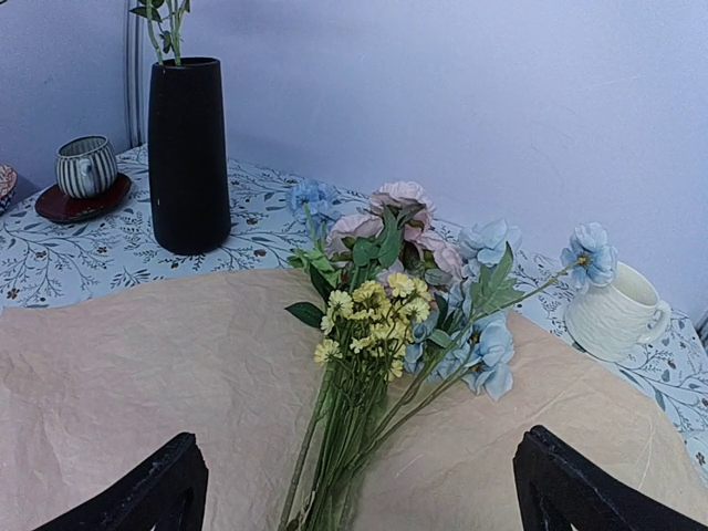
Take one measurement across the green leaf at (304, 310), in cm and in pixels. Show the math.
Actual size: about 2.7 cm
Endpoints: (294, 303), (320, 322)
Size in the image = sqrt((320 - 294)^2 + (322 - 303)^2) = 32 px
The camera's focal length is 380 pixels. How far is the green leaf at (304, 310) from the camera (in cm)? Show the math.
Depth = focal length * actual size / size in the image = 380 * 2.7 / 32 = 32.1 cm
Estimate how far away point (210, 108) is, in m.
0.336
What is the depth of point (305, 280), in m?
0.403
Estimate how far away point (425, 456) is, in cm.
24.9
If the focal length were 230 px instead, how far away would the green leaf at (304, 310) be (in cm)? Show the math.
Depth = focal length * actual size / size in the image = 230 * 2.7 / 32 = 19.4 cm
